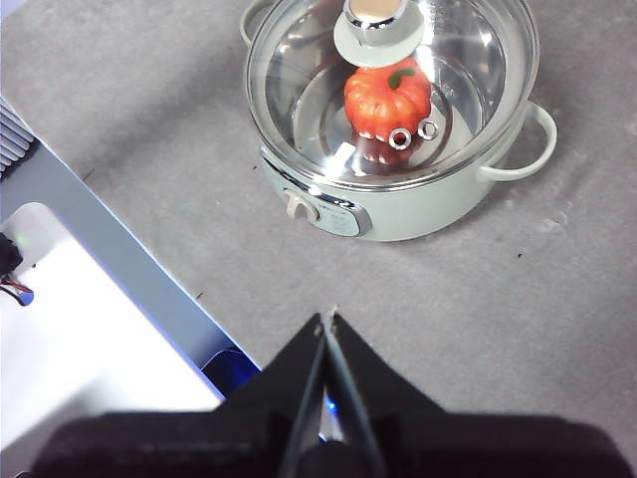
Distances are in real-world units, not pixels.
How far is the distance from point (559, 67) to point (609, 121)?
0.274 feet

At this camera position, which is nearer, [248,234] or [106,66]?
[248,234]

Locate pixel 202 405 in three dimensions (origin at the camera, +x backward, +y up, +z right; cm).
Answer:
(-43.8, -16.4, -12.0)

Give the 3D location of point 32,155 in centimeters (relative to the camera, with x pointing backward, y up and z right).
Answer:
(-149.1, 27.1, -97.3)

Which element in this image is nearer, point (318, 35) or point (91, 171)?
point (318, 35)

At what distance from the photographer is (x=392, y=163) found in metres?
0.450

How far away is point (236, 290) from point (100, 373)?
0.162 m

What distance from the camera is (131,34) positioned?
62.6cm

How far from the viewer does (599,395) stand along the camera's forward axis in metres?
0.389

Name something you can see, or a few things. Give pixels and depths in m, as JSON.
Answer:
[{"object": "pumpkin", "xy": [388, 101], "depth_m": 0.408}]

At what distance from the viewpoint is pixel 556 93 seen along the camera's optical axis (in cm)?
49.1

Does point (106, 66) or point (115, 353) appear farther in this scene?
point (106, 66)

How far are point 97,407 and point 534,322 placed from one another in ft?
1.427

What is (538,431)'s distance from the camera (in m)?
0.056

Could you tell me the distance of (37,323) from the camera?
0.496 metres

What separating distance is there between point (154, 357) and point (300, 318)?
155 mm

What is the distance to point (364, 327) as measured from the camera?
0.443 m

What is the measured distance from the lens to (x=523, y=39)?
365 millimetres
